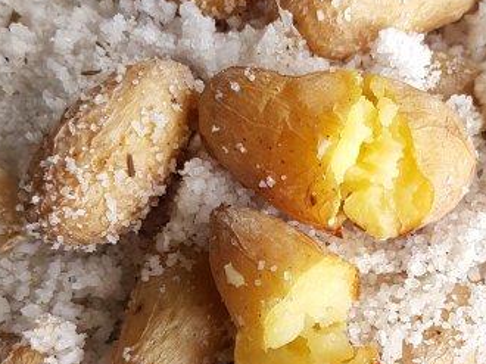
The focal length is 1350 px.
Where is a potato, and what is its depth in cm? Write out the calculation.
Position in the image: (337, 148)
Endpoints: (199, 112), (470, 180)
Size in pixels = √((470 − 199)² + (180 − 112)²) = 279 px
Real size ≈ 8.1 cm
Depth = focal length × real size ÷ size in pixels = 1350 × 8.1 ÷ 279 = 39.2 cm
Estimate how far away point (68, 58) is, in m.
0.422
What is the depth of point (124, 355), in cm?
40.2
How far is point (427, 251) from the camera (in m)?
0.409
